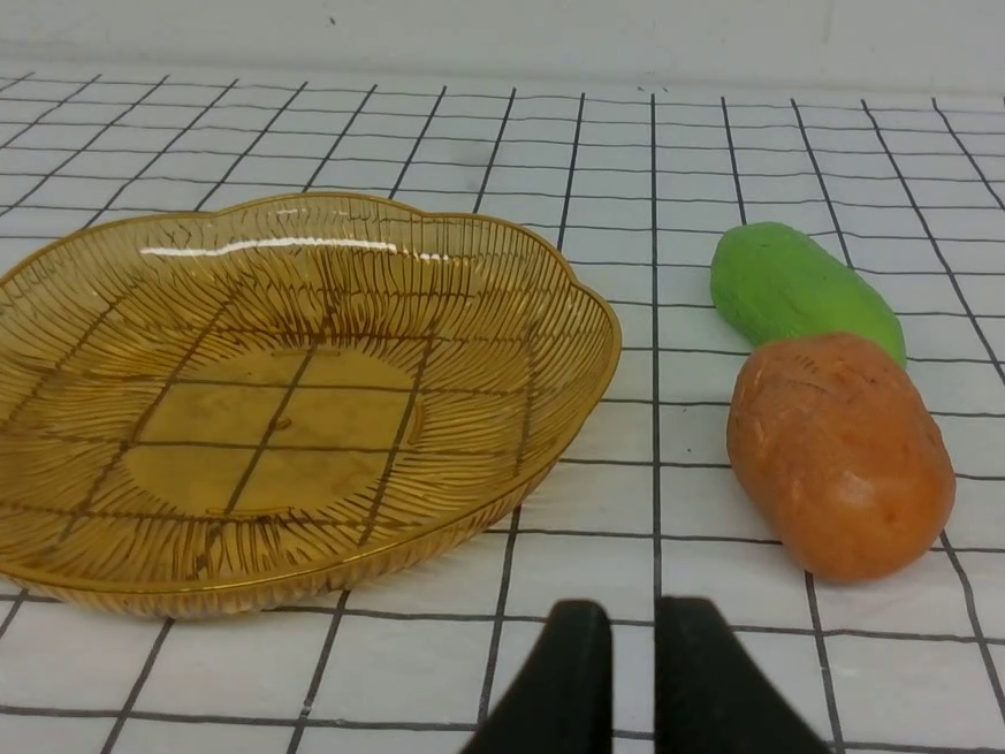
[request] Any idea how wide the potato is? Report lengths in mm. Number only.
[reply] 61
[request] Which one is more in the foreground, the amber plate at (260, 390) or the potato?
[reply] potato
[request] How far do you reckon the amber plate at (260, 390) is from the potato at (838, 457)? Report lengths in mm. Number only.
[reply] 232
